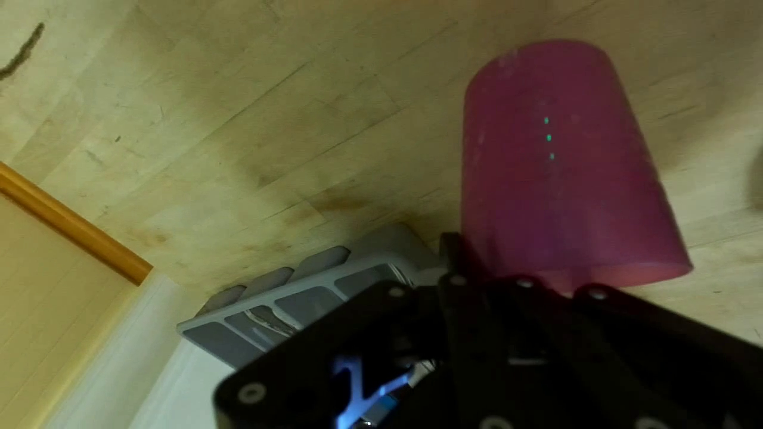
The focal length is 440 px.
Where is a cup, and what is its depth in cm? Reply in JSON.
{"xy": [566, 167], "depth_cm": 13.7}
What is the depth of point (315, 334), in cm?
10.2
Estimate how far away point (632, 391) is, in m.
0.077
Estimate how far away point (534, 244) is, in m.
0.130
